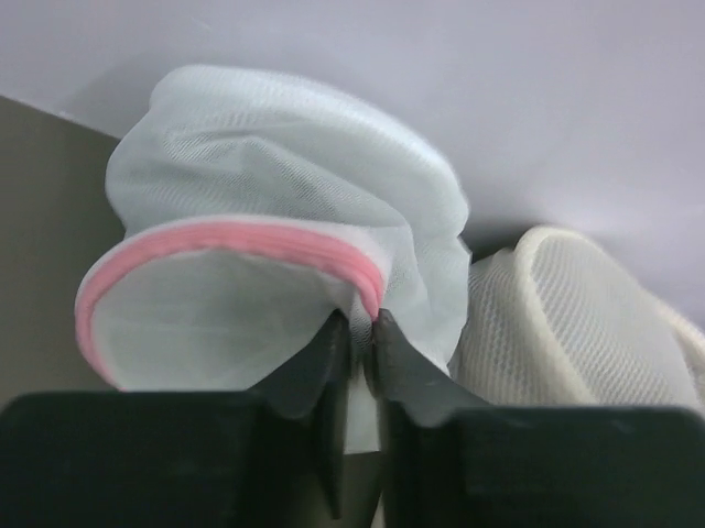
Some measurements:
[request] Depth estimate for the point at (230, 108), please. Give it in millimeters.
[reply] 149 millimeters
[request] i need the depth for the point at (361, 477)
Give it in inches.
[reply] 10.2 inches
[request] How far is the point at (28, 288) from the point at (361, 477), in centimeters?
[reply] 20.3 centimeters
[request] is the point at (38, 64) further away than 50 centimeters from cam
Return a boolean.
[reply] false
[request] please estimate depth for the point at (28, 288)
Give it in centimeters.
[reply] 18.8 centimeters
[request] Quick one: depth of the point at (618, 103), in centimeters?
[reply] 19.2 centimeters
